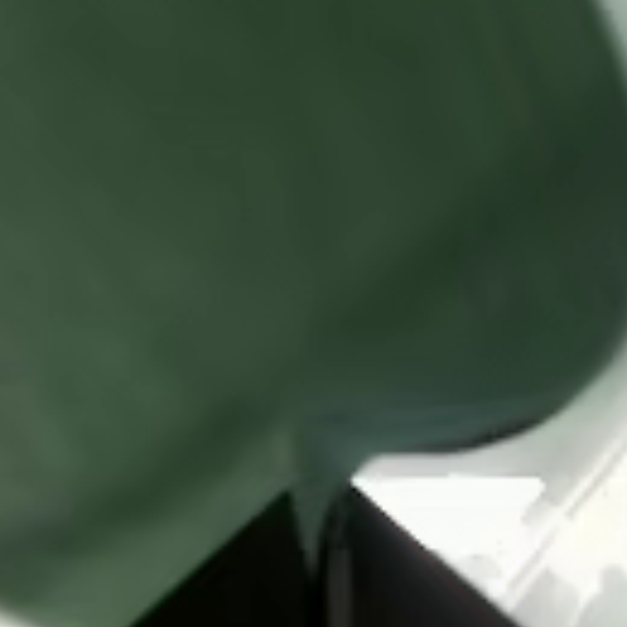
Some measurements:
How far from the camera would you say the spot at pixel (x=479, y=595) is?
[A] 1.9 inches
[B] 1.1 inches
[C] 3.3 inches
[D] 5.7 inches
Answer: D
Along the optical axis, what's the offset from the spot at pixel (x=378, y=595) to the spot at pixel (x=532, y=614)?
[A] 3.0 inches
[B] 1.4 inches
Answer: A
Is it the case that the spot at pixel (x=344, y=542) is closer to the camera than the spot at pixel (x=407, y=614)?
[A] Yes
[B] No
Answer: B
